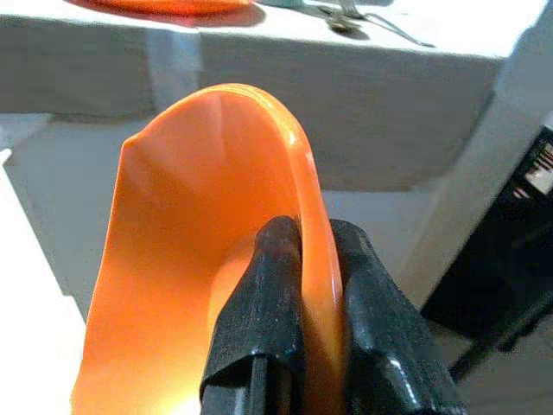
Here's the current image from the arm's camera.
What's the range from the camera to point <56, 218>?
about 42.9 cm
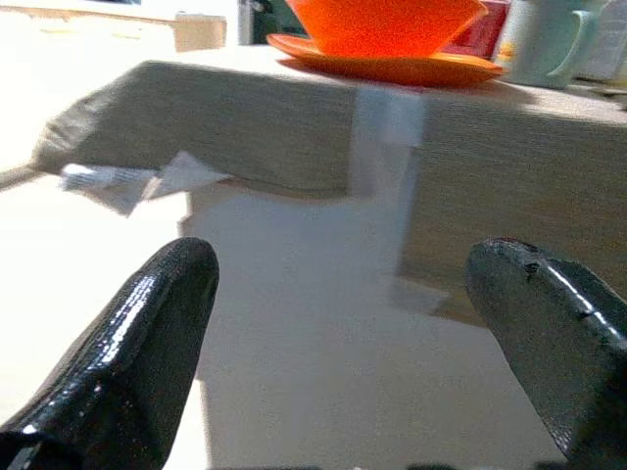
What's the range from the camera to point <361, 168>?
about 29.6 cm
